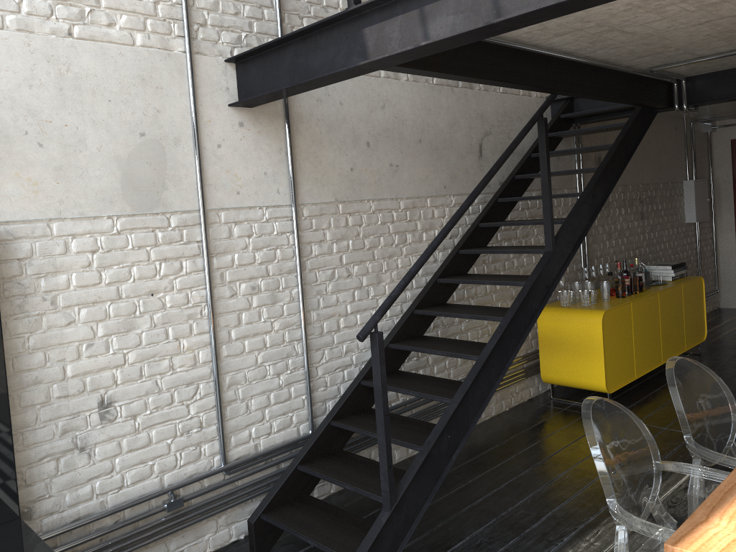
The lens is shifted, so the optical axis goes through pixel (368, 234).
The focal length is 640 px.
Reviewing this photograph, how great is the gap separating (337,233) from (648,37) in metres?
2.04

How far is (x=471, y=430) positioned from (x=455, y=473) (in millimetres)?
898

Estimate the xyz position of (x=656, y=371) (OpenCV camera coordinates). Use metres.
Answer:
(2.63, 1.24, 5.79)

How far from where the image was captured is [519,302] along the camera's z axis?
3.52m

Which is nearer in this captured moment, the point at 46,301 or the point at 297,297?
the point at 46,301

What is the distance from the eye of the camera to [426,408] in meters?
4.32

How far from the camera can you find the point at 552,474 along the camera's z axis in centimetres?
381

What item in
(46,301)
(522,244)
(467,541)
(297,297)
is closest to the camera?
(46,301)

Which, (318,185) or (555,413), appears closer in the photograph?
(318,185)

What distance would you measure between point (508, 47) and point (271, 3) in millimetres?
1323

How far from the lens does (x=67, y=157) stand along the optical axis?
2757 millimetres

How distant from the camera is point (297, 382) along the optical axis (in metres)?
3.60

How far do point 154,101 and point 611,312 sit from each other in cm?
365

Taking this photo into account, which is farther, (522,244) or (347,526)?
(522,244)

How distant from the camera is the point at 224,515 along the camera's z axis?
10.7 ft

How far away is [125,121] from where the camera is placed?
2.94m

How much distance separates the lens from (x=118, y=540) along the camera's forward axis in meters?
2.84

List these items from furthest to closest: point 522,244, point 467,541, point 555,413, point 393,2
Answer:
point 522,244 > point 555,413 > point 467,541 > point 393,2

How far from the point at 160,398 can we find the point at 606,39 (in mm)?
2925

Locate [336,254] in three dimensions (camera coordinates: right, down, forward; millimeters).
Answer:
(-193, 121, 3829)

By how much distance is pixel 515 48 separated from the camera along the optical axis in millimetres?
3350

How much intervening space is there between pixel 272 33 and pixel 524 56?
1384 mm

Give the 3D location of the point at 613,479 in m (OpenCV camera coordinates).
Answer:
(0.79, 0.79, 2.05)
